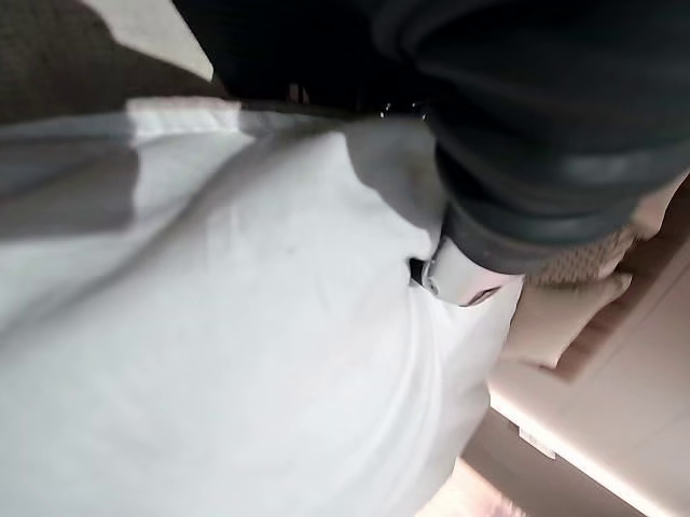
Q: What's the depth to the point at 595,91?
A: approx. 10.1 centimetres
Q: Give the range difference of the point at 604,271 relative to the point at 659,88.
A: approx. 93.4 centimetres
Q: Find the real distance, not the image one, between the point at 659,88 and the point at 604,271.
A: approx. 115.5 centimetres
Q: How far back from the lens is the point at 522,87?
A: approx. 10.8 centimetres
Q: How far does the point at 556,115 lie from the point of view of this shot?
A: approx. 10.8 centimetres
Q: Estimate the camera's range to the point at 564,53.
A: approx. 9.9 centimetres
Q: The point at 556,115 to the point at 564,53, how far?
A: approx. 1.7 centimetres
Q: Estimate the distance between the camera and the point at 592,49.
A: approx. 9.5 centimetres
